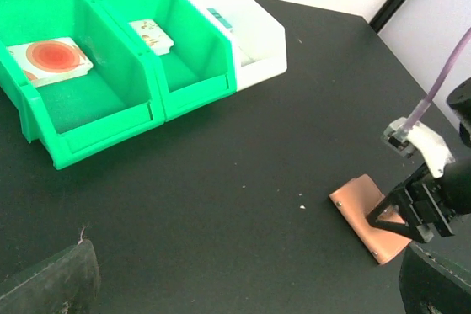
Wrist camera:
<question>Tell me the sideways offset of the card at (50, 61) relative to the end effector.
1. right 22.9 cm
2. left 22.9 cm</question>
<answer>2. left 22.9 cm</answer>
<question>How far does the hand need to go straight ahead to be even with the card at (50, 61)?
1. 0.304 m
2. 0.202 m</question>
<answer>1. 0.304 m</answer>
